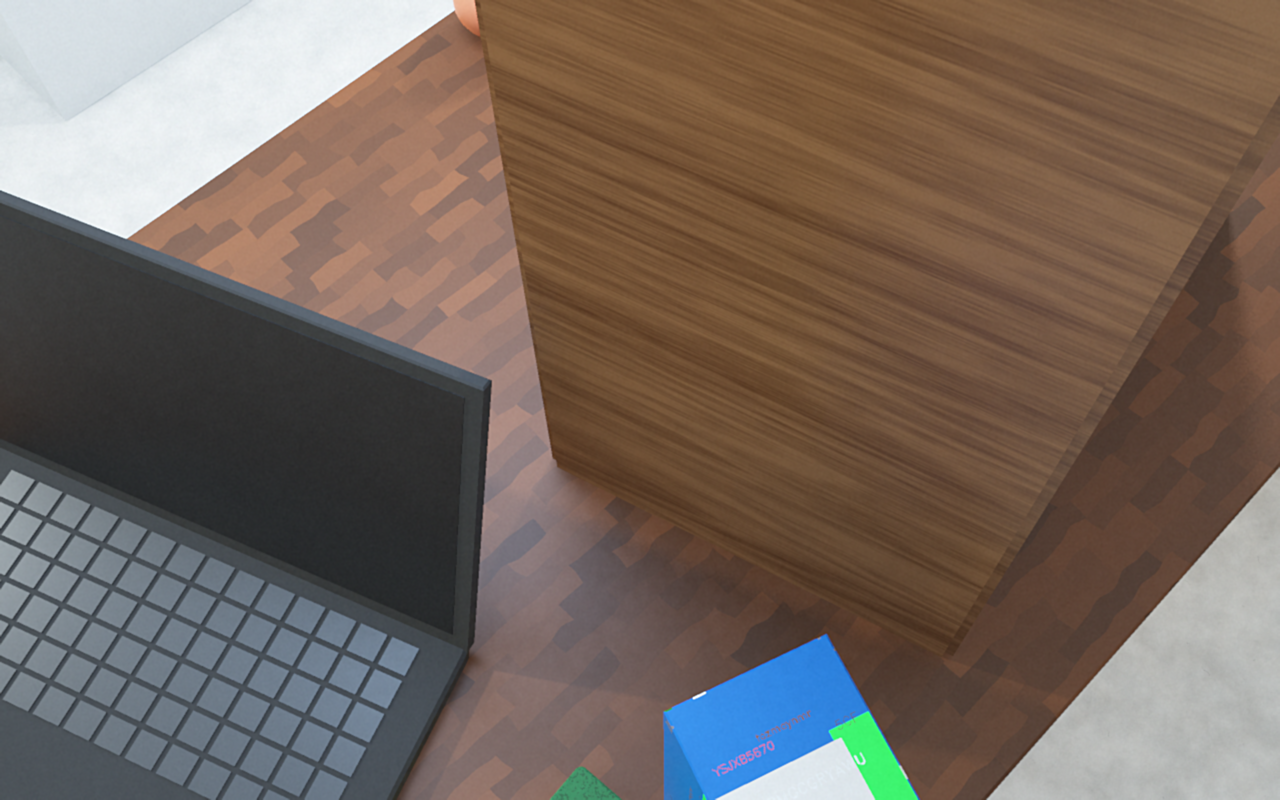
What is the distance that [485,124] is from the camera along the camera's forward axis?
0.891 metres

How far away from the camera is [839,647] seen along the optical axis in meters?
0.718

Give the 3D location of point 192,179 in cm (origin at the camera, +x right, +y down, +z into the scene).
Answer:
(-62.1, -30.6, 186.0)

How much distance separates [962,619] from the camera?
2.169 feet

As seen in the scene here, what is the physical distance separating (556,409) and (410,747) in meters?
0.189

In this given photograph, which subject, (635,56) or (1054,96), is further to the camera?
(635,56)

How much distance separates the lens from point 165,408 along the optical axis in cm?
68.1

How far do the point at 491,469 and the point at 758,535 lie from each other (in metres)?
0.165

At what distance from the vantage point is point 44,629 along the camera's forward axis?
718 mm

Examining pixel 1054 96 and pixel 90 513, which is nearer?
pixel 1054 96

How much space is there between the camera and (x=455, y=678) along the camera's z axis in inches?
27.77

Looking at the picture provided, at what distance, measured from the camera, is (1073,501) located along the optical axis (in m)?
0.756

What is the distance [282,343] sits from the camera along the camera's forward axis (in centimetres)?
61.3

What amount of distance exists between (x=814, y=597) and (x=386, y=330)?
304 millimetres

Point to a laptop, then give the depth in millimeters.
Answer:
(220, 532), 731 millimeters

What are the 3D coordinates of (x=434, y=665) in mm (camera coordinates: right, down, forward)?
(-108, 140, 705)

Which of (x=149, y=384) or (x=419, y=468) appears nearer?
(x=419, y=468)

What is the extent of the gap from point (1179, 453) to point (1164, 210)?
43.9 cm
